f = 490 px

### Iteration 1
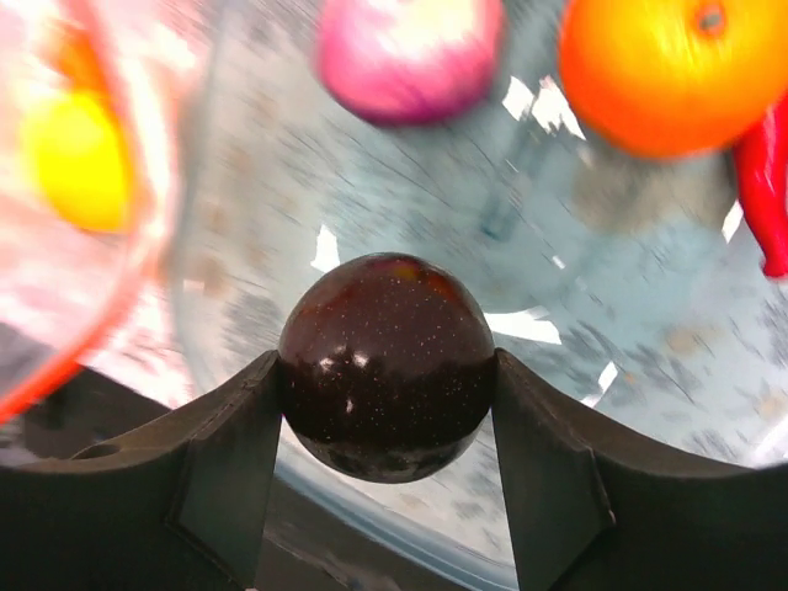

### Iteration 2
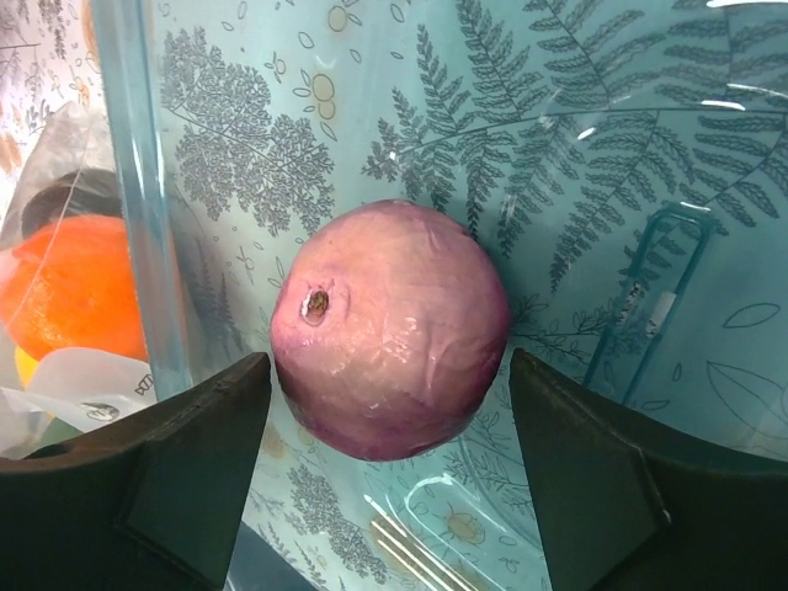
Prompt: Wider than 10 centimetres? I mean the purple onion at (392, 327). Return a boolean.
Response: false

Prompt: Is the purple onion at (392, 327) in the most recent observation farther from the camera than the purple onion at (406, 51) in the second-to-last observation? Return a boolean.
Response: false

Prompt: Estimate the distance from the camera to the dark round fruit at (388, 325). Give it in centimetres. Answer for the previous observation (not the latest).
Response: 12.0

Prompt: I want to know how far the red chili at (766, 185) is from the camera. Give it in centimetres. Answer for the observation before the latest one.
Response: 17.6

